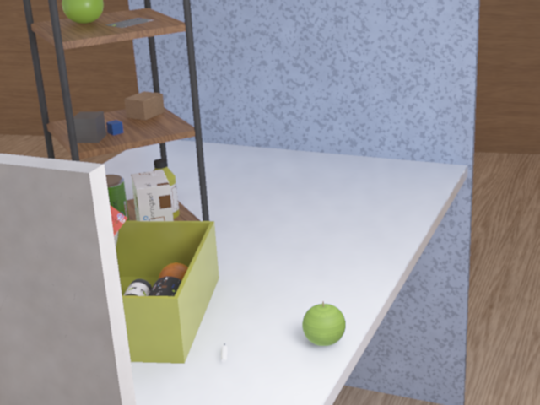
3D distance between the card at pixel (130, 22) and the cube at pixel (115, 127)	22 cm
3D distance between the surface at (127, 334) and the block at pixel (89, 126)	52 cm
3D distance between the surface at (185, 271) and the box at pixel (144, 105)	45 cm
